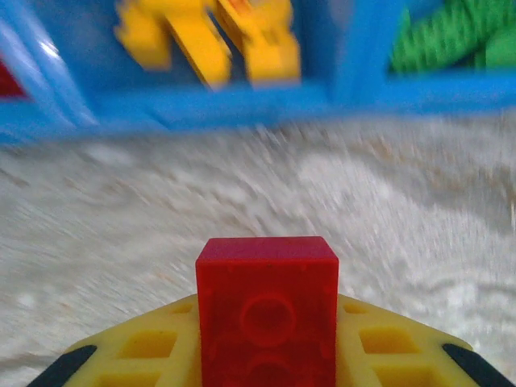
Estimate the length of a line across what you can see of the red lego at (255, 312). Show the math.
Actual size ≈ 2.7 cm
Endpoints: (199, 312), (336, 312)
Size in the image = 336 - 199 = 137 px
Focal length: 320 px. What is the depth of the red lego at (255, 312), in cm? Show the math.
Depth = focal length × actual size / size in the image = 320 × 2.7 / 137 = 6.3 cm
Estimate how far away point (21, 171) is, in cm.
22.1
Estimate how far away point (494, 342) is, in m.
0.226
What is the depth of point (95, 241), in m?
0.220
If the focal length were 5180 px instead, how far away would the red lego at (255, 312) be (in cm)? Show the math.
Depth = focal length × actual size / size in the image = 5180 × 2.7 / 137 = 102.1 cm
